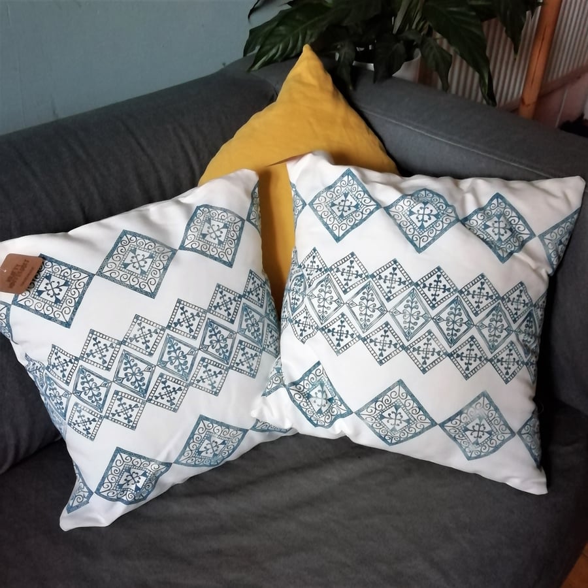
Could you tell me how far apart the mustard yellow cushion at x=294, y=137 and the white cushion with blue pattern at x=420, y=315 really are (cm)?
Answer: Close to 40 cm.
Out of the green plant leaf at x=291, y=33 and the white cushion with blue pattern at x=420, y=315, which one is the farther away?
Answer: Probably the green plant leaf.
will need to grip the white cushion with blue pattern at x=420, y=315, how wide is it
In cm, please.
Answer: About 41 cm across.
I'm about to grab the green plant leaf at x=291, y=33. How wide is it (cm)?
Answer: I'd put it at 8 cm.
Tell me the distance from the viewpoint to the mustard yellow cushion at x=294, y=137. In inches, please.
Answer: 59 in from the camera.
